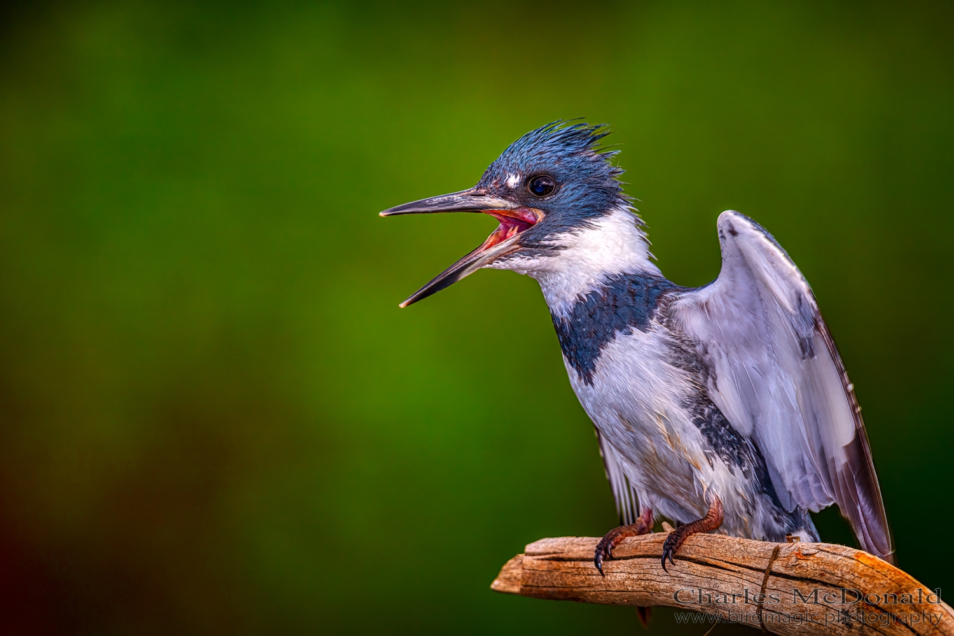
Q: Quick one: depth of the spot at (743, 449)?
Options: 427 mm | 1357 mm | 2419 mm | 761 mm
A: 427 mm
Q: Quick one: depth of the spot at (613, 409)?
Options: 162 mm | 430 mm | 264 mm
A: 430 mm
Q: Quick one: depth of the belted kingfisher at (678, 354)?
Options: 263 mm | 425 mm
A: 425 mm
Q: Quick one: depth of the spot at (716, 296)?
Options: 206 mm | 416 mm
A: 416 mm
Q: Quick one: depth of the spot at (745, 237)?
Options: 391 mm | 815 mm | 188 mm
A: 391 mm
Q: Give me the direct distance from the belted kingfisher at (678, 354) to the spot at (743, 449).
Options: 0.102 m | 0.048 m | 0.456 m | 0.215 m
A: 0.048 m
